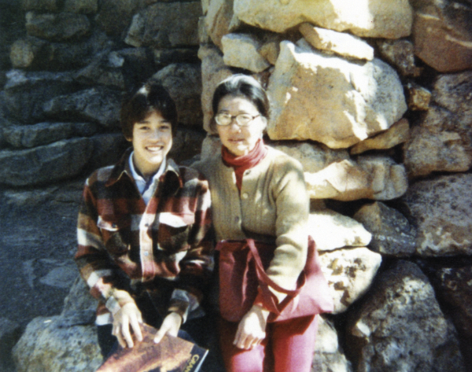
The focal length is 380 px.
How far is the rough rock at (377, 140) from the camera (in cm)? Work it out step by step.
Endpoints: (350, 154), (408, 122)
Actual size ≈ 39.0 cm
Size in the image = √((408 - 350)² + (154 - 122)²) = 66 px
Depth = focal length × actual size / size in the image = 380 × 39.0 / 66 = 224.5 cm
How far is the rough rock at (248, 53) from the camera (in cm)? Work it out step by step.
Endpoints: (224, 63), (269, 63)
Actual size ≈ 25.6 cm
Size in the image = 269 - 224 = 45 px
Depth = focal length × actual size / size in the image = 380 × 25.6 / 45 = 216.2 cm
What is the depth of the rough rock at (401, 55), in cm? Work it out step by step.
Endpoints: (376, 41), (420, 74)
Actual size ≈ 31.9 cm
Size in the image = √((420 - 376)² + (74 - 41)²) = 55 px
Depth = focal length × actual size / size in the image = 380 × 31.9 / 55 = 220.4 cm
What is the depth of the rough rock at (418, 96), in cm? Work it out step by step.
Endpoints: (413, 82), (413, 110)
Actual size ≈ 16.6 cm
Size in the image = 110 - 82 = 28 px
Depth = focal length × actual size / size in the image = 380 × 16.6 / 28 = 225.3 cm
